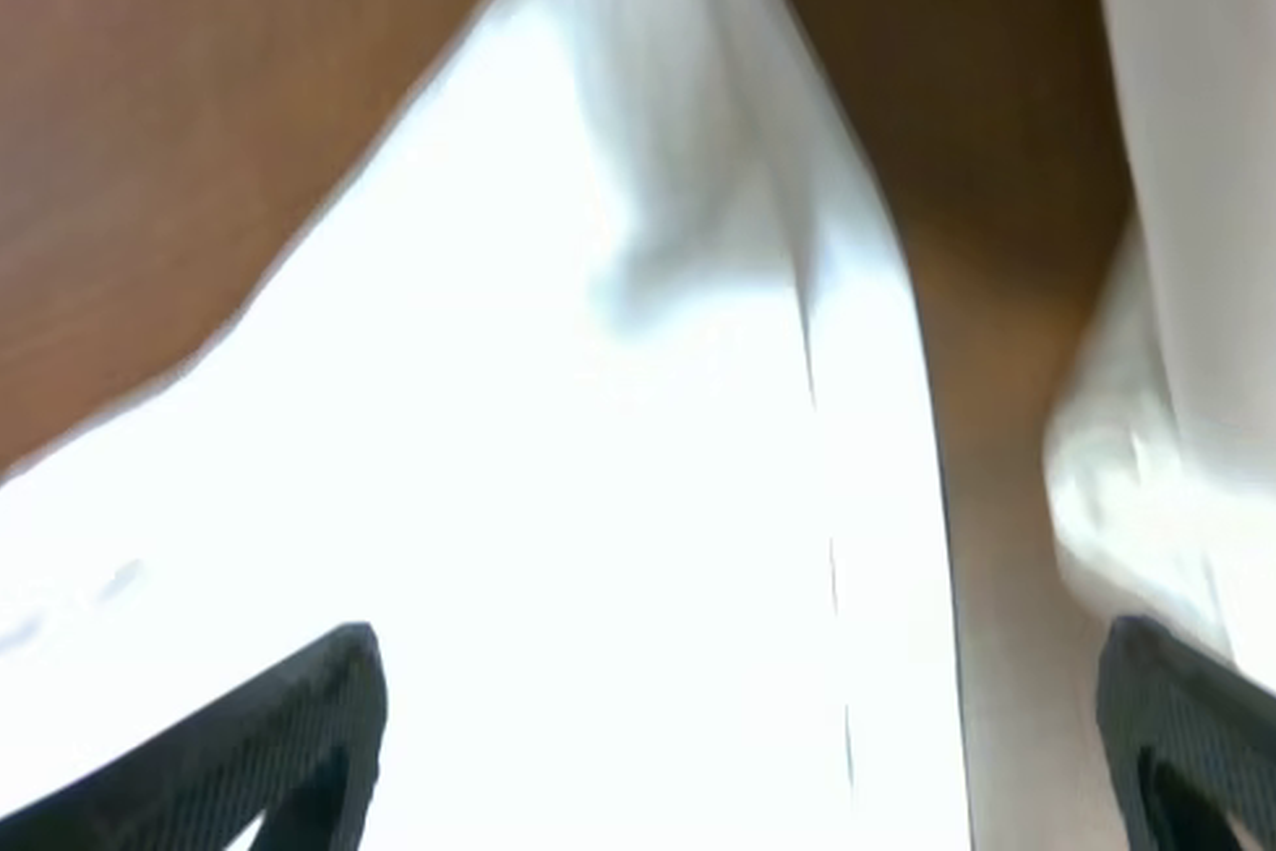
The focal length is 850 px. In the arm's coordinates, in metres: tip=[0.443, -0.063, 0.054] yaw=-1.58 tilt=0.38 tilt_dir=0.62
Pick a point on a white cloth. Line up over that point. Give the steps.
White cloth: pixel (541, 442)
Going straight down, the gripper lands at: (817, 520)
Error right in the picture ≈ -0.056 m
Error up in the picture ≈ 0.012 m
Picture right, in the arm's axes = (cos(yaw), sin(yaw)) = (cos(-1.58), sin(-1.58)) = (-0.009, -1.000)
Picture up, in the arm's axes = (-sin(yaw), cos(yaw)) = (1.000, -0.009)
Move = error right × picture right + error up × picture up = -0.056 × (-0.009, -1.000) + 0.012 × (1.000, -0.009) = (0.013, 0.056) m
Goal = tip + move = (0.443, -0.063) + (0.013, 0.056) = (0.456, -0.007) m
Length of the move = √(0.013² + 0.056²) = 0.057 m
Lined up to begin with (within 0.02 m)? 0.057 ≥ 0.02, so no
